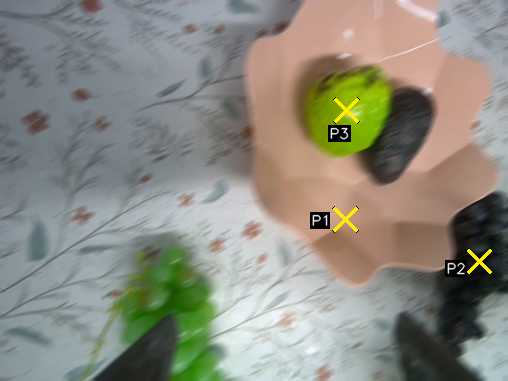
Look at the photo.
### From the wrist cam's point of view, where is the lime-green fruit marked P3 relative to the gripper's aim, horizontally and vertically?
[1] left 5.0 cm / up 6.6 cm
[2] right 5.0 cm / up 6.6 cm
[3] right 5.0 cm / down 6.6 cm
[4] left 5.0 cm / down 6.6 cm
[2] right 5.0 cm / up 6.6 cm

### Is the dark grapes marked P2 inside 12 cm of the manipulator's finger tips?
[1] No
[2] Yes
[1] No

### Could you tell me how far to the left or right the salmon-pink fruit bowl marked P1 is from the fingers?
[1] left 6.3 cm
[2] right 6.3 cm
[2] right 6.3 cm

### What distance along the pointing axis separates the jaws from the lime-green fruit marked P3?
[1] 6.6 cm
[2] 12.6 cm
[2] 12.6 cm

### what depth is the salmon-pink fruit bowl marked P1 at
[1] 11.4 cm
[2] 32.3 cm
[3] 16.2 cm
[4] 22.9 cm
[4] 22.9 cm

